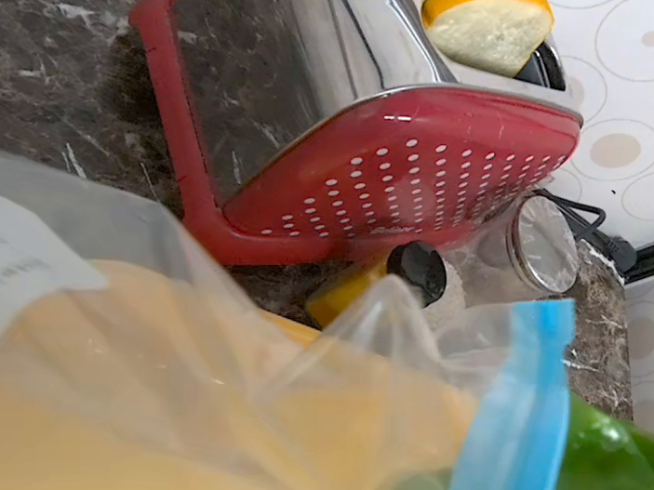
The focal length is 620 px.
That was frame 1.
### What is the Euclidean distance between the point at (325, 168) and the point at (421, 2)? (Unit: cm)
Around 10.5 cm.

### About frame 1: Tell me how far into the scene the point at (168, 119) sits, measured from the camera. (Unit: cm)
I'd estimate 43.4 cm.

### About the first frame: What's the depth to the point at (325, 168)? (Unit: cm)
It's about 35.8 cm away.

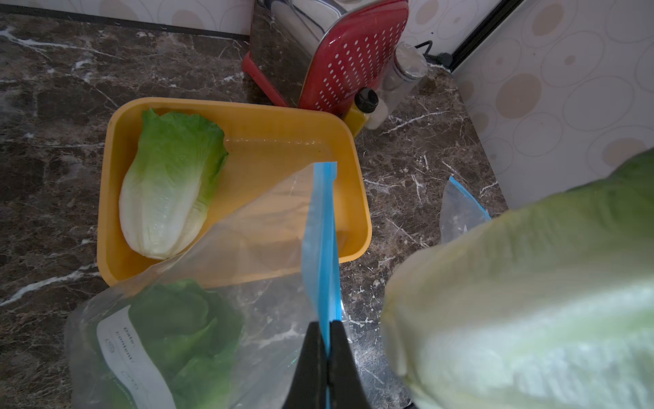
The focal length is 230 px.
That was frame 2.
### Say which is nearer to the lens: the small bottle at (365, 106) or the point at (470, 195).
The closer one is the small bottle at (365, 106).

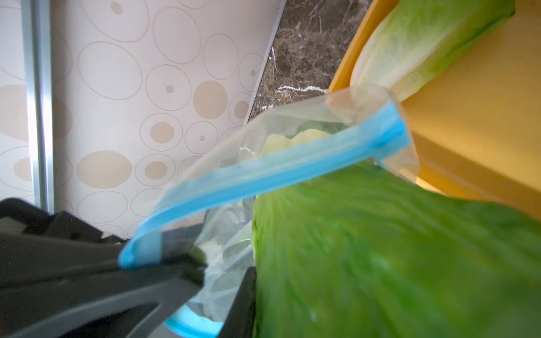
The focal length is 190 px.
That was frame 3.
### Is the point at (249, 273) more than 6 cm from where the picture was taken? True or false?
true

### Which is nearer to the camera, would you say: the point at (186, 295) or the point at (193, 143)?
The point at (186, 295) is closer.

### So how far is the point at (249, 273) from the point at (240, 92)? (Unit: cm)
That's roughly 58.7 cm.

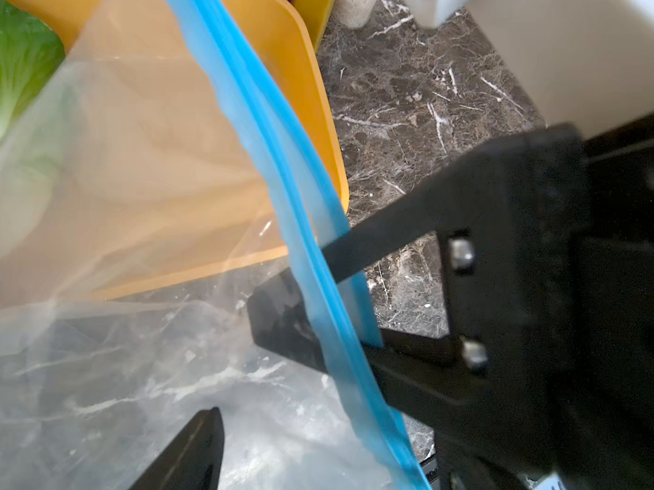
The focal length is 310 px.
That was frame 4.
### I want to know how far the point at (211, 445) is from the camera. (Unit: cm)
The depth is 8.6 cm.

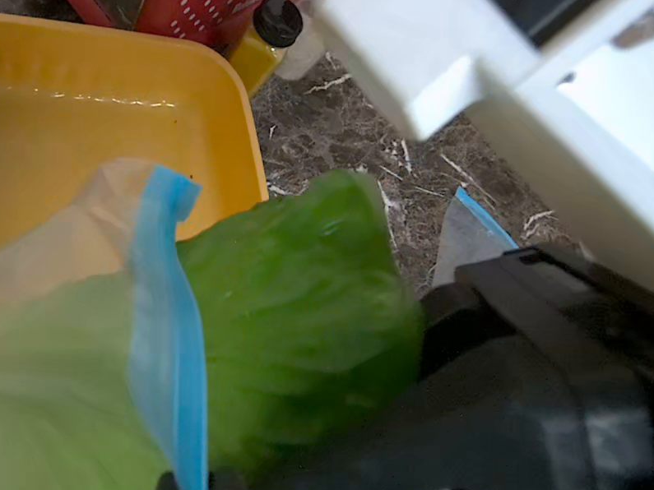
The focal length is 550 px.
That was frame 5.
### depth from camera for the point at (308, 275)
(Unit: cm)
Depth: 12.2 cm.

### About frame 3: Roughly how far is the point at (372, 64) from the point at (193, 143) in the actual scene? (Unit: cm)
Roughly 50.2 cm in a straight line.

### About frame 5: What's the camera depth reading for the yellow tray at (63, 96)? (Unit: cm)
42.9 cm or so.

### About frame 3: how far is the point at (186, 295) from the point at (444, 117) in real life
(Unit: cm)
Straight line: 35.2 cm.

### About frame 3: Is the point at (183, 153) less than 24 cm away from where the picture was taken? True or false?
false

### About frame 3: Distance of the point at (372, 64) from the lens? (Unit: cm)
Somewhere near 25.4 cm.

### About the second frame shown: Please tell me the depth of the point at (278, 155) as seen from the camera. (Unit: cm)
42.9 cm or so.

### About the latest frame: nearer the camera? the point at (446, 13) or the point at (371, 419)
The point at (446, 13).

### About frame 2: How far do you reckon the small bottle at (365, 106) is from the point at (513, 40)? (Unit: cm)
Around 55.4 cm.

